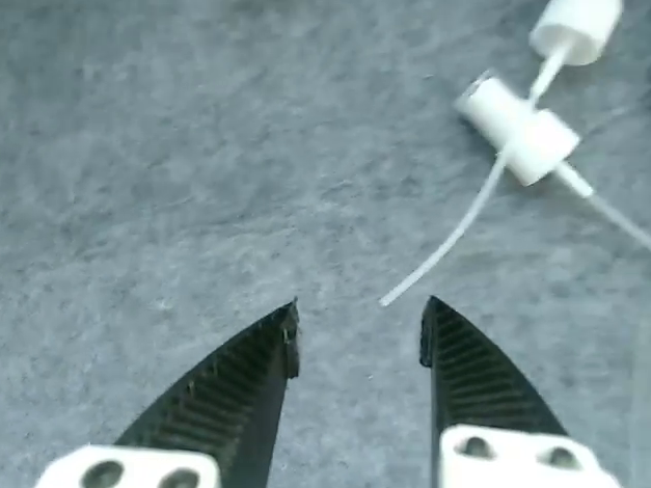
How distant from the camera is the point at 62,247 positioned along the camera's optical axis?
0.220 meters

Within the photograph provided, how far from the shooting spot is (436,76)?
177 millimetres

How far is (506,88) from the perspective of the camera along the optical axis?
164 millimetres

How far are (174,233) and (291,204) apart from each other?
0.055 m

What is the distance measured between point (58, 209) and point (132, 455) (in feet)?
0.572

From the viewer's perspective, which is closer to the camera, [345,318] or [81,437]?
[345,318]

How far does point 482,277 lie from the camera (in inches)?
7.43

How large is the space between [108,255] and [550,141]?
189 millimetres

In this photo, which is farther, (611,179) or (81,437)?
(81,437)

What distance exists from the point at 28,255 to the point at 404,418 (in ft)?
0.625

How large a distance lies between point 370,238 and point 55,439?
196 mm

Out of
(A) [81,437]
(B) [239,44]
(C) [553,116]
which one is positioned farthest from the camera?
(A) [81,437]

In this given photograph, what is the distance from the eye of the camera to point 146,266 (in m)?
0.214

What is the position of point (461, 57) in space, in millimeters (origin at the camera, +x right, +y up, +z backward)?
(50, 69, -175)

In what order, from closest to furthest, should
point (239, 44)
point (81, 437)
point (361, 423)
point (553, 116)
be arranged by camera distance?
point (553, 116)
point (239, 44)
point (361, 423)
point (81, 437)

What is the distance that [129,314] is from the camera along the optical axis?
22.1 centimetres

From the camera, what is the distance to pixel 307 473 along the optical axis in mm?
221

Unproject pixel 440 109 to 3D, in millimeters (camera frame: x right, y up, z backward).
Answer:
(44, 51, -179)

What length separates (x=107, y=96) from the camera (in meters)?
0.201

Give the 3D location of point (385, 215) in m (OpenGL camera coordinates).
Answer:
(0.024, 0.012, -0.191)

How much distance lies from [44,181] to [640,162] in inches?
9.68

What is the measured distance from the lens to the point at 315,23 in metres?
0.181

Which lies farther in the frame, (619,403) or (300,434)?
(300,434)
